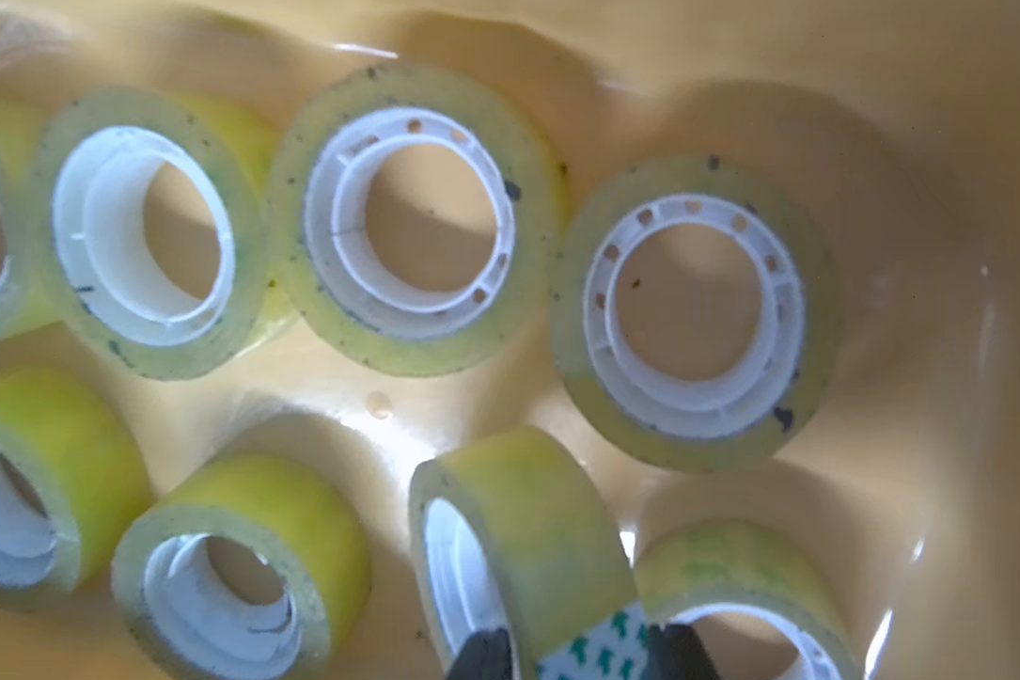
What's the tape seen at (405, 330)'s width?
47mm
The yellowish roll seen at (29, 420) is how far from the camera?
127mm
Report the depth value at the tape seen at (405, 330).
107mm
